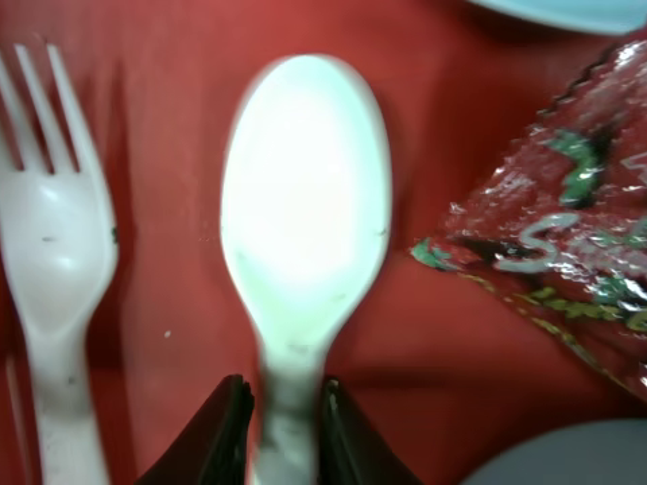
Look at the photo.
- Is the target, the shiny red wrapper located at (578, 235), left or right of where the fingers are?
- Right.
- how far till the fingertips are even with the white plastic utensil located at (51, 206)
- Around 14 millimetres.
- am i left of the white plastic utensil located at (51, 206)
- No.
